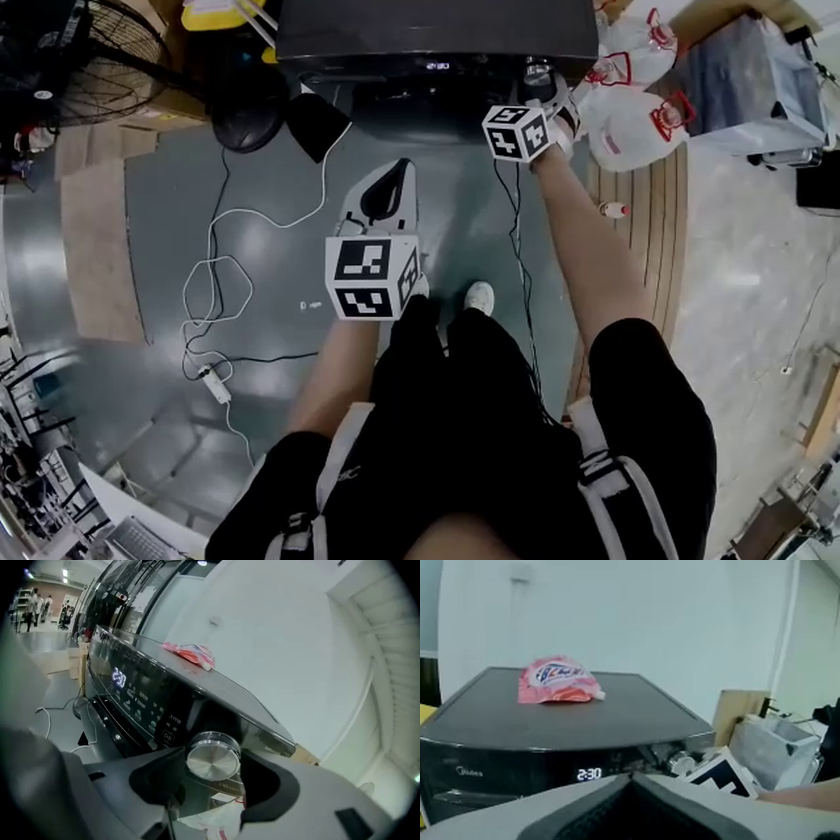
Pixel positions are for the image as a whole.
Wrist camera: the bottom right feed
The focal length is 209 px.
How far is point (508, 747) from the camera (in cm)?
30.3
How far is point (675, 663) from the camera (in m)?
1.29
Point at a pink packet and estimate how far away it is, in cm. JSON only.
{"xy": [559, 679], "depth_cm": 54.9}
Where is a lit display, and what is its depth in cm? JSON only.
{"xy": [588, 774], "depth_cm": 35.0}
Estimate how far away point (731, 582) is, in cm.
128.8
